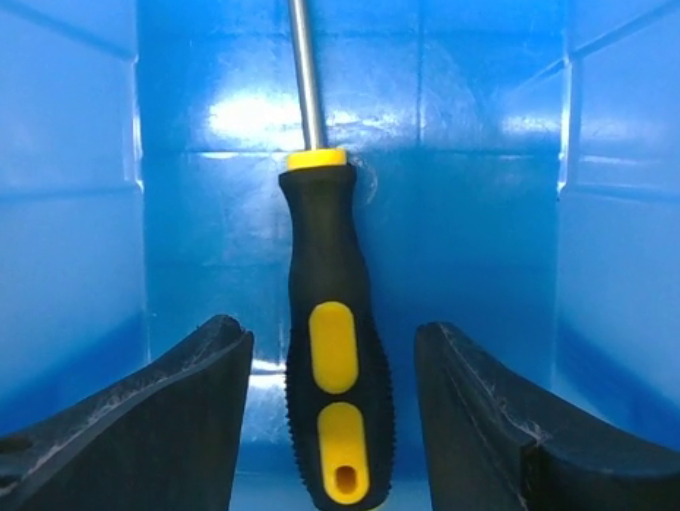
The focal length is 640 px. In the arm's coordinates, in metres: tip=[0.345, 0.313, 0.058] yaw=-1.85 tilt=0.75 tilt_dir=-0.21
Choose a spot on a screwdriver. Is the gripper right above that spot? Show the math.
Screwdriver: at (340, 396)
Going straight down, the gripper lands at: (333, 317)
Offset right in the image ≈ 0.002 m
Offset up in the image ≈ -0.020 m
Image right, in the arm's axes = (cos(yaw), sin(yaw)) = (cos(-1.85), sin(-1.85)) = (-0.276, -0.961)
Image up, in the arm's axes = (-sin(yaw), cos(yaw)) = (0.961, -0.276)
Move = offset right × image right + offset up × image up = 0.002 × (-0.276, -0.961) + (-0.020) × (0.961, -0.276) = (-0.020, 0.004) m
Target = tip + move = (0.345, 0.313) + (-0.020, 0.004) = (0.325, 0.317) m
Distance to move = √((-0.020)² + 0.004²) = 0.02040 m
Lined up (within 0.02 m)? 0.02040 ≥ 0.02, so no
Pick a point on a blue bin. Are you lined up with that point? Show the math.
Blue bin: at (628, 79)
Going straight down, the gripper lands at: (333, 317)
Offset right in the image ≈ 0.069 m
Offset up in the image ≈ 0.059 m
Image right, in the arm's axes = (cos(yaw), sin(yaw)) = (cos(-1.85), sin(-1.85)) = (-0.276, -0.961)
Image up, in the arm's axes = (-sin(yaw), cos(yaw)) = (0.961, -0.276)
Move = offset right × image right + offset up × image up = 0.069 × (-0.276, -0.961) + 0.059 × (0.961, -0.276) = (0.038, -0.083) m
Target = tip + move = (0.345, 0.313) + (0.038, -0.083) = (0.383, 0.230) m
Distance to move = √(0.038² + (-0.083)²) = 0.091 m
Lined up (within 0.02 m)? 0.091 ≥ 0.02, so no
